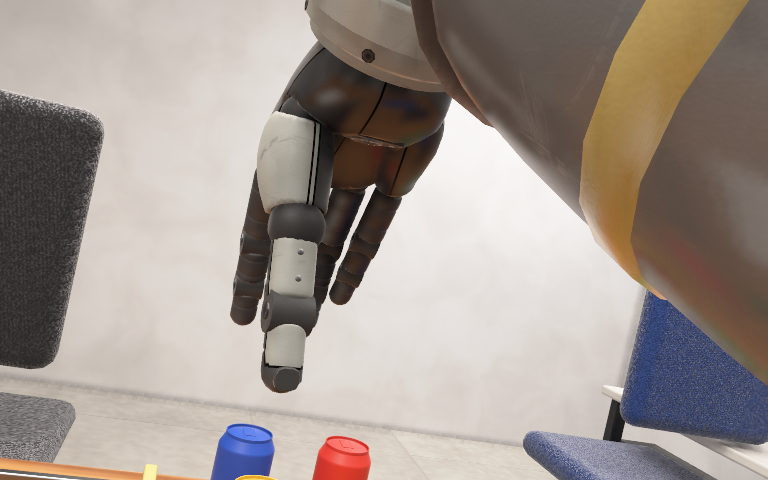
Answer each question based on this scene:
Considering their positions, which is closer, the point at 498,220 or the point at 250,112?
the point at 250,112

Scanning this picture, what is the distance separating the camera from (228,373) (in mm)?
3595

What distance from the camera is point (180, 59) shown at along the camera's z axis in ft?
11.173

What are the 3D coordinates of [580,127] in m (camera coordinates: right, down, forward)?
(0.024, -0.014, 0.083)

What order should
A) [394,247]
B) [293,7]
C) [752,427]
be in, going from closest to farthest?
[752,427] → [293,7] → [394,247]

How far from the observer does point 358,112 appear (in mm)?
216

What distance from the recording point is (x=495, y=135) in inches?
153.22

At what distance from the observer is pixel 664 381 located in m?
1.825

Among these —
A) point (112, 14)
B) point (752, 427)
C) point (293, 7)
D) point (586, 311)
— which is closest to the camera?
point (752, 427)

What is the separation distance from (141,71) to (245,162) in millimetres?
669

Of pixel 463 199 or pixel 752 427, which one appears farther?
pixel 463 199

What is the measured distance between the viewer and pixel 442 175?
3826mm

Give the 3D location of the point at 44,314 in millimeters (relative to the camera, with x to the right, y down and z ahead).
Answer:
(-623, 137, 1243)

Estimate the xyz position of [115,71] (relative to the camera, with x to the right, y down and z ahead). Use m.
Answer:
(-1.319, -0.828, 3.330)

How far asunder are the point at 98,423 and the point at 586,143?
328.9 cm

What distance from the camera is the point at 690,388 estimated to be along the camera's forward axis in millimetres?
1849

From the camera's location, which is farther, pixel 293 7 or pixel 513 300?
pixel 513 300

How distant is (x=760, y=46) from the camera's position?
2.38 inches

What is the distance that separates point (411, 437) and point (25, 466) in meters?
3.134

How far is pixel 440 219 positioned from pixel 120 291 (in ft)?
5.724

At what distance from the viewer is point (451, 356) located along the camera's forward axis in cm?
393.0

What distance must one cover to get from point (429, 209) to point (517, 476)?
59.13 inches

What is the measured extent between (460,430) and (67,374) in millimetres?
2163
